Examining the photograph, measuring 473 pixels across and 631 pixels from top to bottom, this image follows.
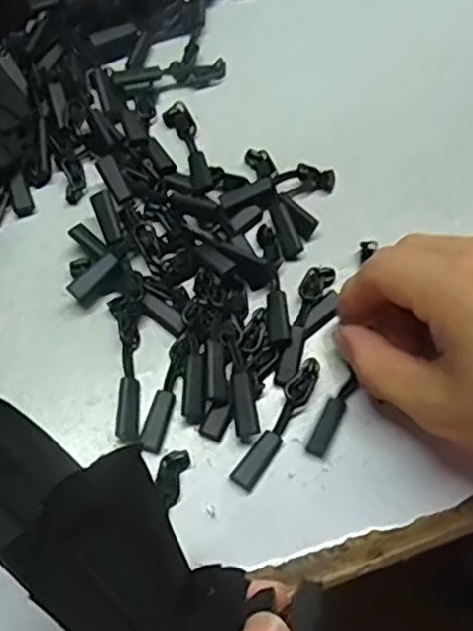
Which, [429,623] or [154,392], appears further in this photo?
[429,623]

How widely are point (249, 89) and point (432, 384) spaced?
0.188 metres

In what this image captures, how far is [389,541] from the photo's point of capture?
244 mm

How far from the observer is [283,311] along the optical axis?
272 millimetres

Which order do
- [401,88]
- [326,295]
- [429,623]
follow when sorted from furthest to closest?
[429,623]
[401,88]
[326,295]

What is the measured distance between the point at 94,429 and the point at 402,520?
0.121 meters

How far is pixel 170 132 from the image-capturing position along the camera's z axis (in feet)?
1.061

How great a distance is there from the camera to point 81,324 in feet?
0.909

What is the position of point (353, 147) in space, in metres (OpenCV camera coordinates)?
(0.056, -0.080, 0.326)

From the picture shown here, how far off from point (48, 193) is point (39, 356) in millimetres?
82

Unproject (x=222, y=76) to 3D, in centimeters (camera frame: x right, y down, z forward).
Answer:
(-0.7, -11.9, 34.0)

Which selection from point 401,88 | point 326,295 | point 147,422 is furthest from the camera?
point 401,88

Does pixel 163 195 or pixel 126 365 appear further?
pixel 163 195

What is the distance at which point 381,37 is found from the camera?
0.357 meters

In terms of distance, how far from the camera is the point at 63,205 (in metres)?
0.304

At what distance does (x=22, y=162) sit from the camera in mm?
301

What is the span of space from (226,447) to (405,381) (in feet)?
0.237

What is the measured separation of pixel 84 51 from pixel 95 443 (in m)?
0.195

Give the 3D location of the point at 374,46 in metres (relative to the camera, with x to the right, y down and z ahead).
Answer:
(0.071, -0.138, 0.353)

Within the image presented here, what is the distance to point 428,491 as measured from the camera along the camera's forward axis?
250 mm

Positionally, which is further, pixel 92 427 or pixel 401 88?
pixel 401 88

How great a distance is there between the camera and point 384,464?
25.4 cm

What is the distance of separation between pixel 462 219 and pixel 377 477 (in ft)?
0.409
